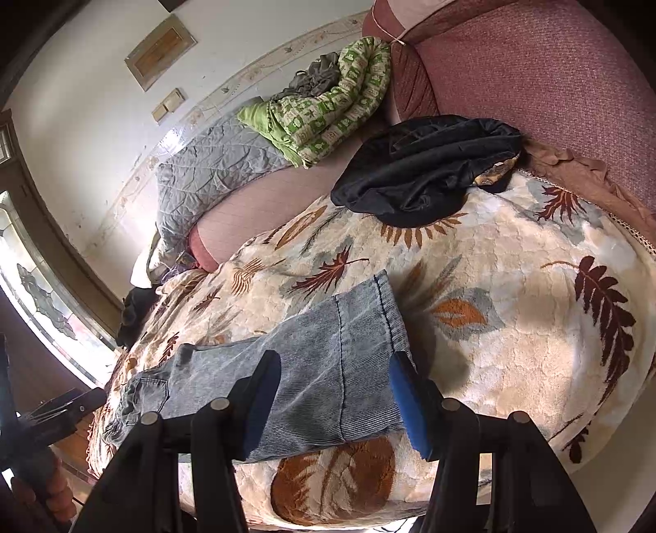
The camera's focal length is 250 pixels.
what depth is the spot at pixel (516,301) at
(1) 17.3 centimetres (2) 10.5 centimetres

(1)

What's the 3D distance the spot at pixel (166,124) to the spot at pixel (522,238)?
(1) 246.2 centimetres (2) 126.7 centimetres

(2)

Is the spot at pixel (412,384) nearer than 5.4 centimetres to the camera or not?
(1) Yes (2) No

(2)

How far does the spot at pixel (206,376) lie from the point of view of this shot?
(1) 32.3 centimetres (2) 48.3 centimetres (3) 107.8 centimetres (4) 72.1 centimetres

(1)

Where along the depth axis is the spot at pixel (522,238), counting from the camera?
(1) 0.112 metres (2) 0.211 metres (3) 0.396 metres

(2)

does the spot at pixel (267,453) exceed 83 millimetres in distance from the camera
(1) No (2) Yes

(2)

